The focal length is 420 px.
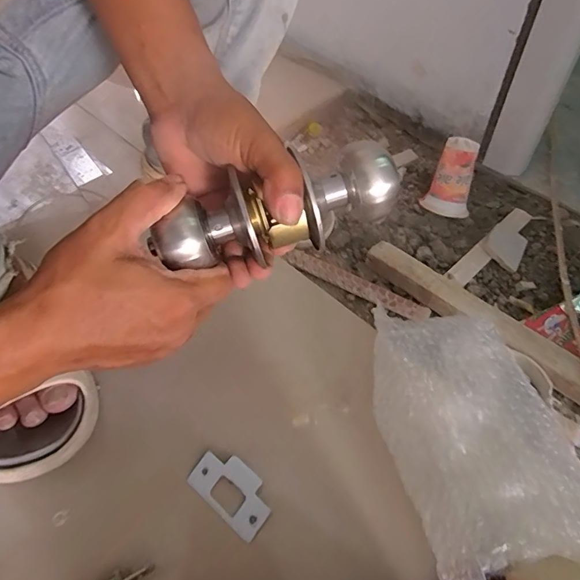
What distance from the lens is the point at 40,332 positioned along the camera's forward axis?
226mm

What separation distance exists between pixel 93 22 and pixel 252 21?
0.452 feet

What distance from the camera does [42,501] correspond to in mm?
358

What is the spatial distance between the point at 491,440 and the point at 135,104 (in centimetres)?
70.4

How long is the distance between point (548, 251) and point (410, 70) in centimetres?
33.6

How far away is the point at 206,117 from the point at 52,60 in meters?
0.177

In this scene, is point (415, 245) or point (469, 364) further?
point (415, 245)

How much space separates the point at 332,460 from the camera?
36.8cm

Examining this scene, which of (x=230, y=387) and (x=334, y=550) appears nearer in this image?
(x=334, y=550)

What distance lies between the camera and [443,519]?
0.290 meters

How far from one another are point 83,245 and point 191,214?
6.5 centimetres

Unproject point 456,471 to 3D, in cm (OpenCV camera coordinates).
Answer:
(11.5, 12.4, 29.3)

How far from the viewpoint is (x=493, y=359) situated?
1.174 ft

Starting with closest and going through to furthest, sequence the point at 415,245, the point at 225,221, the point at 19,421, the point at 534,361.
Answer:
the point at 225,221 → the point at 19,421 → the point at 534,361 → the point at 415,245

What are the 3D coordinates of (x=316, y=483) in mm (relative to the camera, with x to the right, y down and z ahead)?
(23, 157, 356)

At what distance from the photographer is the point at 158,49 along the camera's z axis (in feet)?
0.860

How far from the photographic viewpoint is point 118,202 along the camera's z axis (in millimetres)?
239

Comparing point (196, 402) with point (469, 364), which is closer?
point (469, 364)

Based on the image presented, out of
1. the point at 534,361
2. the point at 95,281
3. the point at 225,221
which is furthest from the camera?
the point at 534,361

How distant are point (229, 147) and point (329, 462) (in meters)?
0.268

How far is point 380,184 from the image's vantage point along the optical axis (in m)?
0.273

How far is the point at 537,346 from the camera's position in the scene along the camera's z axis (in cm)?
42.5

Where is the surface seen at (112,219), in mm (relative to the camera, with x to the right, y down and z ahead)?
(-98, -39, 237)
